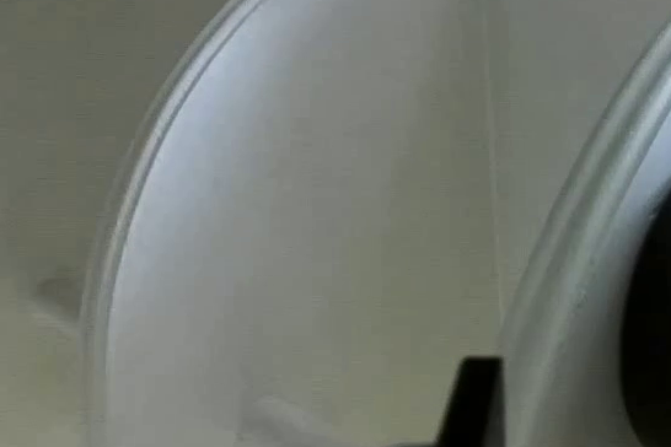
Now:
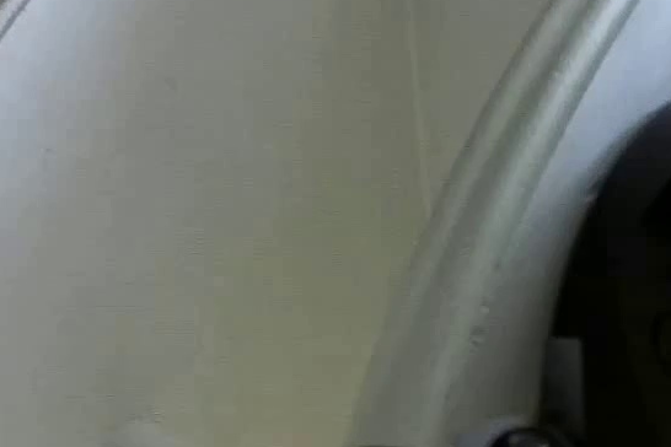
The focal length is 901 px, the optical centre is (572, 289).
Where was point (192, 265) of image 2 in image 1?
[314, 271]
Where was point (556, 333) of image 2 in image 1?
[629, 311]
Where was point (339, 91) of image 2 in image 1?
[430, 129]
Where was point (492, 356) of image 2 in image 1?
[586, 323]
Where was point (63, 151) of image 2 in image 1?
[227, 179]
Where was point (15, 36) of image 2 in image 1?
[200, 90]
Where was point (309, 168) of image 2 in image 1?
[404, 193]
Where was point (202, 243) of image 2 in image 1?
[322, 253]
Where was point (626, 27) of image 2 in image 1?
out of view
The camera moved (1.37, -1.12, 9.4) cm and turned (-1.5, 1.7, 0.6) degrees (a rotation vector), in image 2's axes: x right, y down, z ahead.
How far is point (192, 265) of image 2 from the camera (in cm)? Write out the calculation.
Same point in image 1: (314, 271)
Lens distortion: small
Without the rotation = (314, 271) rotated by (1.5, -1.7, -0.6) degrees = (284, 250)
Parallax in x = 284 - 192 = 92 px
Pixels from centre = 284 - 572 = -288 px
Depth = (focal length * move right - pixels from centre * move ahead) / parallax = (901 * 1.37 - (-288) * 9.4) / 92 = (1234.37 - (-2707.2)) / 92 = 3941.57 / 92 = 42.8 cm
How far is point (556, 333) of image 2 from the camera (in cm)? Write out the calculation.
Same point in image 1: (629, 311)
Lens distortion: small
Without the rotation = (629, 311) rotated by (1.5, -1.7, -0.6) degrees = (602, 287)
Parallax in x = 602 - 556 = 46 px
Pixels from centre = 602 - 572 = 30 px
Depth = (focal length * move right - pixels from centre * move ahead) / parallax = (901 * 1.37 - 30 * 9.4) / 46 = (1234.37 - 282) / 46 = 952.37 / 46 = 20.7 cm
